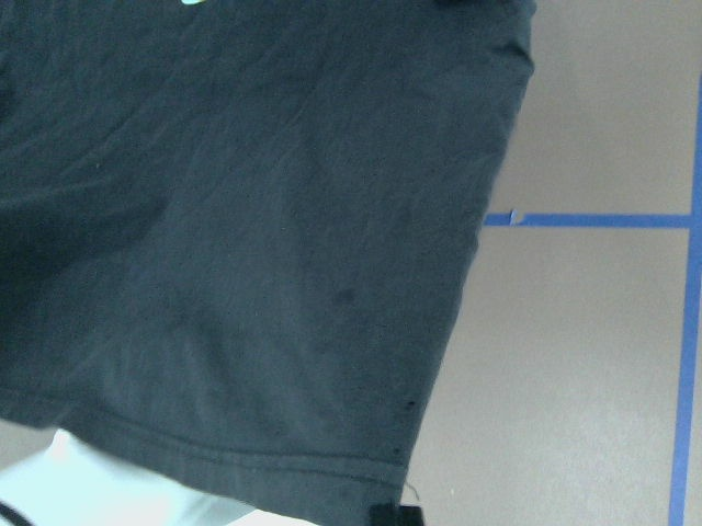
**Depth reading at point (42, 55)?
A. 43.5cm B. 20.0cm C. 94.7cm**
A

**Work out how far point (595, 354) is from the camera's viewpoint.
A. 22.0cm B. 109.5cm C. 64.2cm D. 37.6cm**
D

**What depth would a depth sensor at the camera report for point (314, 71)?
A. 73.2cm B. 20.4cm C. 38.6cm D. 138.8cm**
C

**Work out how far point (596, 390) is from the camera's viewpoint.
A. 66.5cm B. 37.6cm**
B

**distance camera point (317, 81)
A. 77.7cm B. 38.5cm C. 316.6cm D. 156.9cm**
B

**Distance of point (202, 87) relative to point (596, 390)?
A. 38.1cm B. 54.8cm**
A

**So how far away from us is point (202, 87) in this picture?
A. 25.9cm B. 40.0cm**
B

